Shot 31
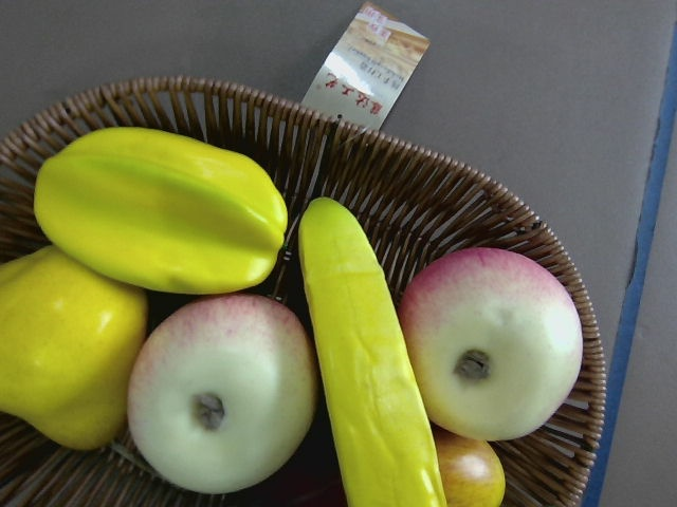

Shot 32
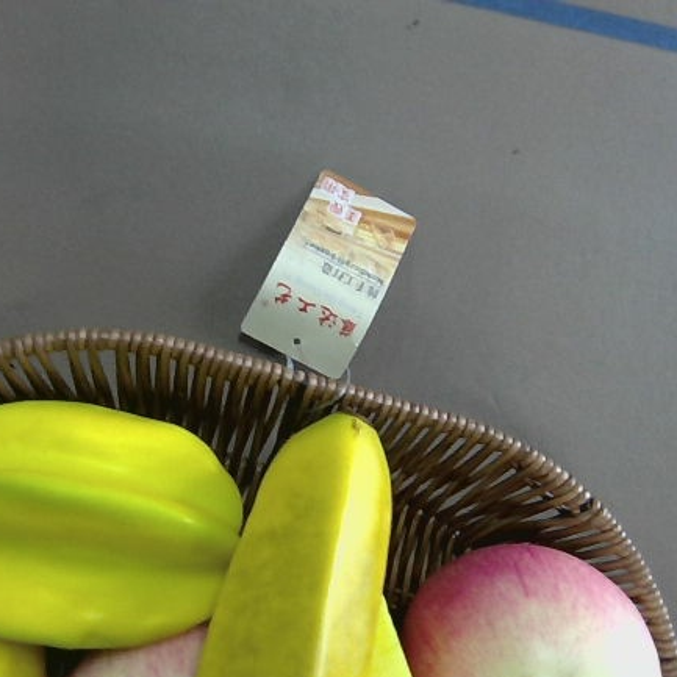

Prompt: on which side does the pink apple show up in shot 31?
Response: right

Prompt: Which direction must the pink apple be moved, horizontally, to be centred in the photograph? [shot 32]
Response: left

